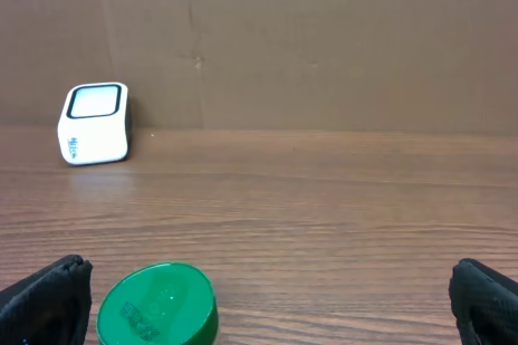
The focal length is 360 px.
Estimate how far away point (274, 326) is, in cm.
28.8
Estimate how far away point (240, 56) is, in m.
0.59
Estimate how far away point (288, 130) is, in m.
0.63
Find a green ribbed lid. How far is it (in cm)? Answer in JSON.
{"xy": [159, 307], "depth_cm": 20.6}
